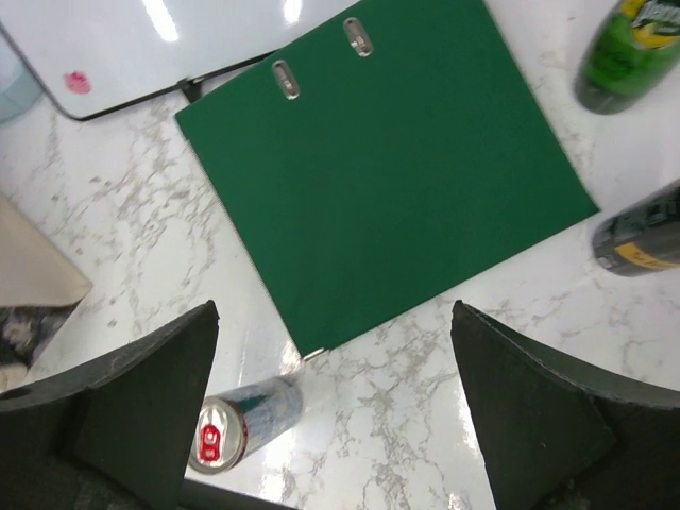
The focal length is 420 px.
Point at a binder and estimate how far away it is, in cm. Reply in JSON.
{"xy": [384, 159], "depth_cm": 39.7}
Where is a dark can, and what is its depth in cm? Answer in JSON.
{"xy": [635, 243], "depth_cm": 29.9}
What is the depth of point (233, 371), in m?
0.434
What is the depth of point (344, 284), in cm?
40.6
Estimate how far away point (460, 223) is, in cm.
39.2
